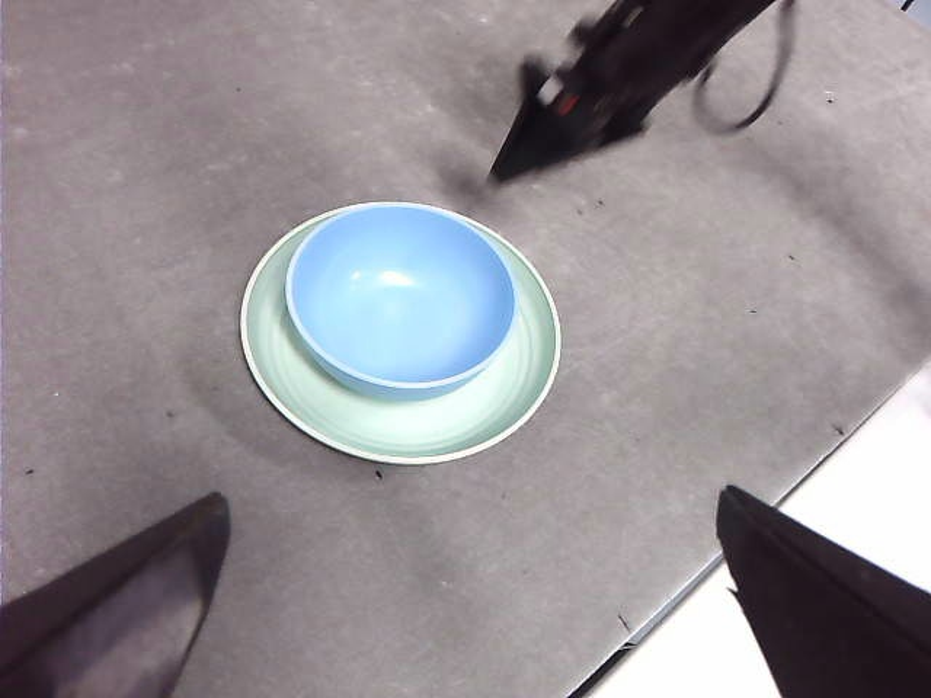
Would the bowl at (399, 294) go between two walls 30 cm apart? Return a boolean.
True
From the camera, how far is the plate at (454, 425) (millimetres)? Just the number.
399
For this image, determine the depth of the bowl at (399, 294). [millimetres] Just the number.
445
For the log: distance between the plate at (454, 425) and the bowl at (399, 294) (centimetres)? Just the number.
10.3
